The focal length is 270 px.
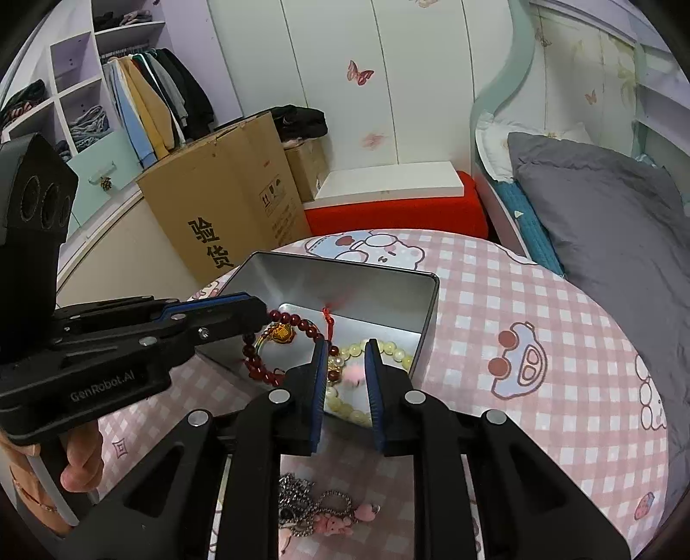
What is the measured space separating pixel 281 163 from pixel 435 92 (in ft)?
2.522

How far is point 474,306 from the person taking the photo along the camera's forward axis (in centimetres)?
20.0

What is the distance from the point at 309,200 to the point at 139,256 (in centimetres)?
73.5

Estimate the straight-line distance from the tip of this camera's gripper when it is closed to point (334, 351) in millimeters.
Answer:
69

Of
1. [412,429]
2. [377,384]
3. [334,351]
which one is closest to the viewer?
[412,429]

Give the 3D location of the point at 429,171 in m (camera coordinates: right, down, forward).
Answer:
(0.385, -0.491, 1.090)

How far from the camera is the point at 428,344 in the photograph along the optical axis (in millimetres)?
140

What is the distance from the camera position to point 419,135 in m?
1.097

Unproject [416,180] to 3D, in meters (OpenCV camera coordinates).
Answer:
(0.307, -0.421, 1.042)

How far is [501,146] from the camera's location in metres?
0.880

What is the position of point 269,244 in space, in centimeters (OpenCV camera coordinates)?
(-23.3, -11.5, 81.6)

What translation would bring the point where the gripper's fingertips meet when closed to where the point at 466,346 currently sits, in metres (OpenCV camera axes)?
(0.090, 0.012, 0.049)

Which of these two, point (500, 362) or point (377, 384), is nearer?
point (377, 384)

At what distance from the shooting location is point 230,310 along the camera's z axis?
0.403 ft

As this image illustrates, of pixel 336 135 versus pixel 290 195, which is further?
pixel 336 135

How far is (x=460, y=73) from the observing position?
32.58 inches

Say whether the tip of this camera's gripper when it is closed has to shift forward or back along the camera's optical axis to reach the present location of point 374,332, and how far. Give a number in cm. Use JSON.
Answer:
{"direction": "forward", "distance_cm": 7.5}

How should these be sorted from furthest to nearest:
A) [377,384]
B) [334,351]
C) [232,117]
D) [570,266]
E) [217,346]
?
1. [232,117]
2. [570,266]
3. [334,351]
4. [217,346]
5. [377,384]

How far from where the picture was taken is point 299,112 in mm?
904

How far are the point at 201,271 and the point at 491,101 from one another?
1.464 m

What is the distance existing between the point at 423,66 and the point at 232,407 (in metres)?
1.307

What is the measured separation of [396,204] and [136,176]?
1.068 m

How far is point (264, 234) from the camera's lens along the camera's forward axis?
78.7 centimetres

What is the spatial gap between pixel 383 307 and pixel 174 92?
1299mm

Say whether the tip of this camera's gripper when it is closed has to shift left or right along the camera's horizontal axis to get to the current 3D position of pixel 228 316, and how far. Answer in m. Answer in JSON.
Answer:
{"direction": "left", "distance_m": 0.055}

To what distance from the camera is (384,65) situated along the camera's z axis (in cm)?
87.9

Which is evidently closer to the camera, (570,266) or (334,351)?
(334,351)
